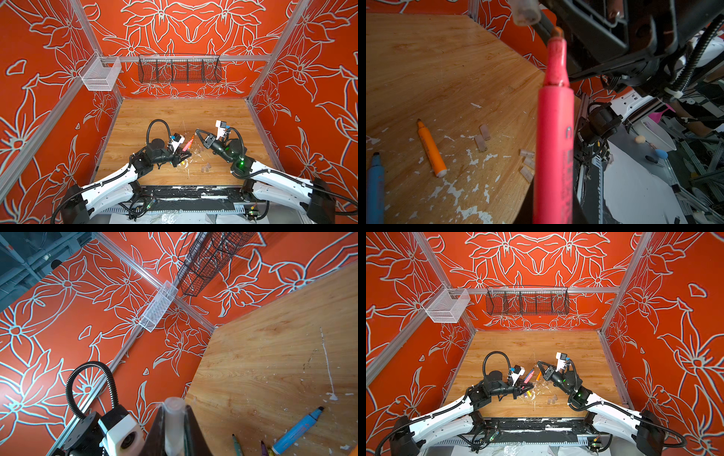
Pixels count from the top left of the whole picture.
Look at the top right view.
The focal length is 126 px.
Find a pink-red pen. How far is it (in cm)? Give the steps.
Location: (554, 136)
Endpoints: (537, 125), (573, 125)
Size in pixels = 573 - 537 = 36 px
True size ≈ 1.4 cm
Distance = focal length * true size / size in pixels = 126 * 1.4 / 36 = 4.9 cm
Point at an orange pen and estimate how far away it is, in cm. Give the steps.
Location: (431, 149)
Endpoints: (417, 120), (443, 176)
Size in pixels = sqrt((443 - 417)^2 + (176 - 120)^2) = 62 px
True size ≈ 12.3 cm
Distance = focal length * true size / size in pixels = 126 * 12.3 / 62 = 25.0 cm
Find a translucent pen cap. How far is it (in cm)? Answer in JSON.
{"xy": [526, 11], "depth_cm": 6.7}
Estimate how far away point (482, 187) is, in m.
0.24
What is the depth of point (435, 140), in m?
0.25
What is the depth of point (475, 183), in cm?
24.0
